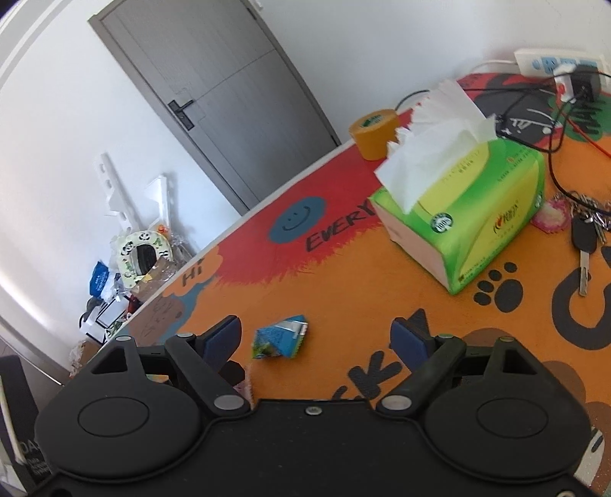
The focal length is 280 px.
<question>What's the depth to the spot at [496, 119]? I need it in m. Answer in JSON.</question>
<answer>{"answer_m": 0.317}</answer>
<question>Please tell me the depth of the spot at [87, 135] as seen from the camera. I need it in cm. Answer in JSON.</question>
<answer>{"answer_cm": 128.1}</answer>
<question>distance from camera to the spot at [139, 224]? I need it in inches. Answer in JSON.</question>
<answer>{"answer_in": 64.7}</answer>
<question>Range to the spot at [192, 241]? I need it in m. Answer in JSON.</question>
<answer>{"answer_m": 1.892}</answer>
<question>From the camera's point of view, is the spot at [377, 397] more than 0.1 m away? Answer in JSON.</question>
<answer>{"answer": true}</answer>
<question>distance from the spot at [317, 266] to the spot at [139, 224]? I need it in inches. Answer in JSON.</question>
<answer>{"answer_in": 70.1}</answer>
